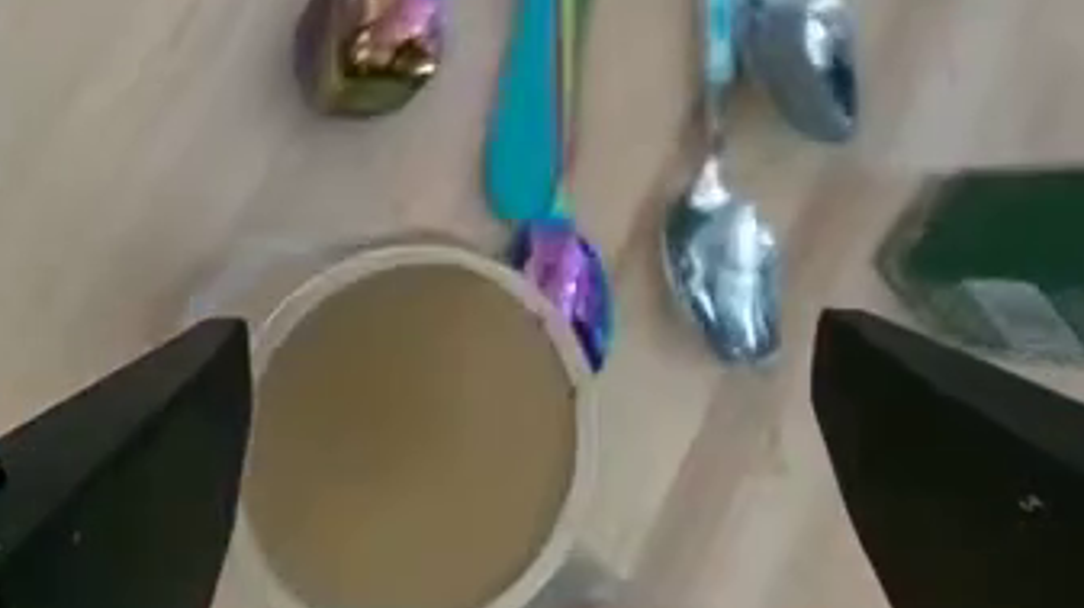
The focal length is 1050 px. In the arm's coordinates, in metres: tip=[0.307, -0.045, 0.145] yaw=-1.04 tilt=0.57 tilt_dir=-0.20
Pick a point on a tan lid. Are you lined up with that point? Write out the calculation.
Tan lid: at (416, 442)
Spot straight below the gripper: (405, 322)
Error right in the picture ≈ 0.002 m
Error up in the picture ≈ -0.017 m
Picture right, in the arm's axes = (cos(yaw), sin(yaw)) = (cos(-1.04), sin(-1.04)) = (0.506, -0.862)
Picture up, in the arm's axes = (-sin(yaw), cos(yaw)) = (0.862, 0.506)
Move = error right · picture right + error up · picture up = 0.002 · (0.506, -0.862) + (-0.017) · (0.862, 0.506) = (-0.014, -0.010) m
Target = tip + move = (0.307, -0.045) + (-0.014, -0.010) = (0.293, -0.055) m
Length of the move = √((-0.014)² + (-0.010)²) = 0.017 m
Lined up (within 0.02 m)? 0.017 < 0.02, so yes
